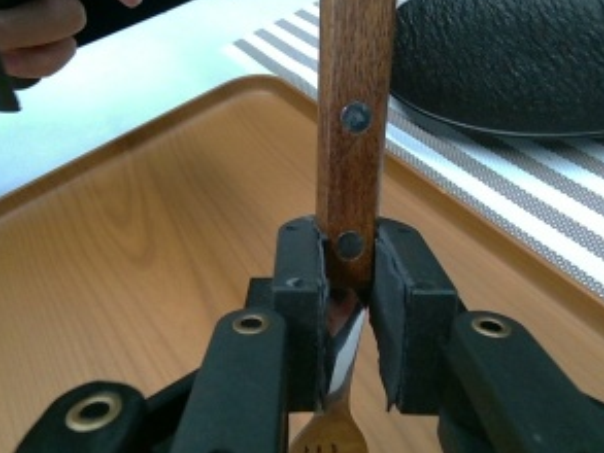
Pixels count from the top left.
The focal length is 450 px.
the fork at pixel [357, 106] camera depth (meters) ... 0.077
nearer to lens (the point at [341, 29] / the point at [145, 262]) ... point at [341, 29]
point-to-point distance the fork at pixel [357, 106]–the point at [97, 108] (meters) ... 0.352
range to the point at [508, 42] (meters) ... 0.310
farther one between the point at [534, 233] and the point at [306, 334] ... point at [534, 233]
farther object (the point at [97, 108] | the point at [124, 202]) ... point at [97, 108]
